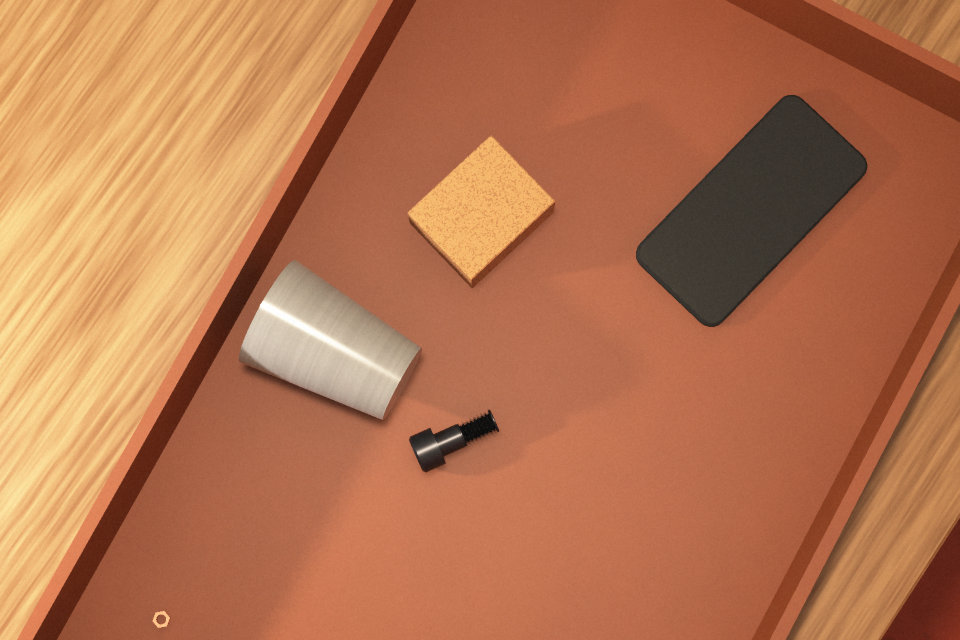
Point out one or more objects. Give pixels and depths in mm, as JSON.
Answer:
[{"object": "phone", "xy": [751, 210], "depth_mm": 1260}, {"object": "box", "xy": [481, 211], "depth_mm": 1228}]

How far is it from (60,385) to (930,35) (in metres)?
0.608

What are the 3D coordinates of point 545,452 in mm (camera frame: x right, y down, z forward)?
(42, 84, 1250)

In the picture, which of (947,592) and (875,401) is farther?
(947,592)

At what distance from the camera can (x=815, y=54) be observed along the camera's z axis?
128.1cm

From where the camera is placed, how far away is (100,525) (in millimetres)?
1184

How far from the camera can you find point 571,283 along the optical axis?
1.263m

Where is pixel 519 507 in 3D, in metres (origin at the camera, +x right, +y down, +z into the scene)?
(0.025, 0.119, 1.246)

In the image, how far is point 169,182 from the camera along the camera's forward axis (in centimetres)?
127.7

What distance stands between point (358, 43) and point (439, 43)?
89 millimetres

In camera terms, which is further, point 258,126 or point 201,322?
point 258,126

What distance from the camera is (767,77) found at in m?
1.279

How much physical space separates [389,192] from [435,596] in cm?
26.0

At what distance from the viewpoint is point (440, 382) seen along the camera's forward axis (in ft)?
4.121

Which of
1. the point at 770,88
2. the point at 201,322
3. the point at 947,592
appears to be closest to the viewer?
the point at 201,322

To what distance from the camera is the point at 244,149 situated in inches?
50.35

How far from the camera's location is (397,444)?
1.251 meters

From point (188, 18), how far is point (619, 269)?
1.072ft
